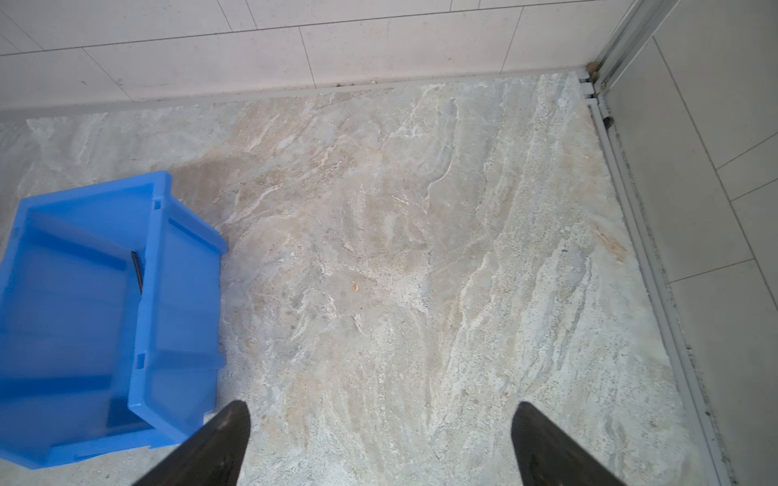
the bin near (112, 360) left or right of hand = left
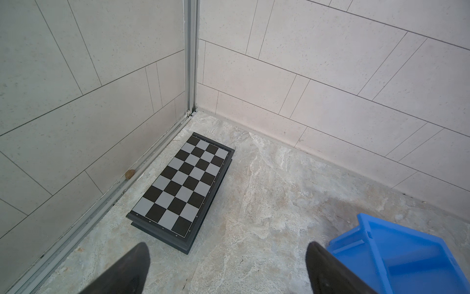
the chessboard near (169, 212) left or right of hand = left
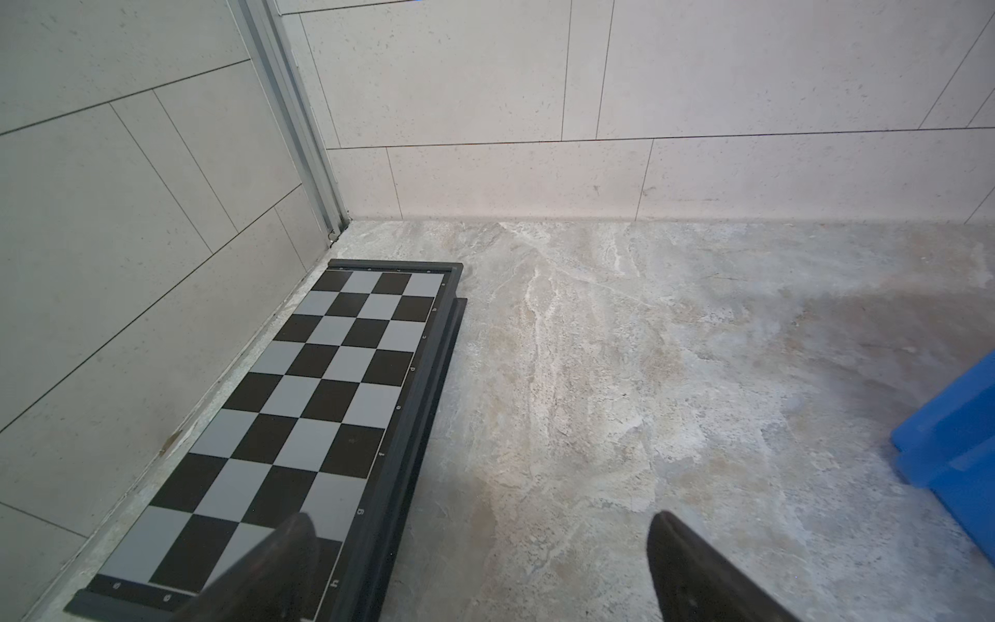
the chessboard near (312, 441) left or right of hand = left
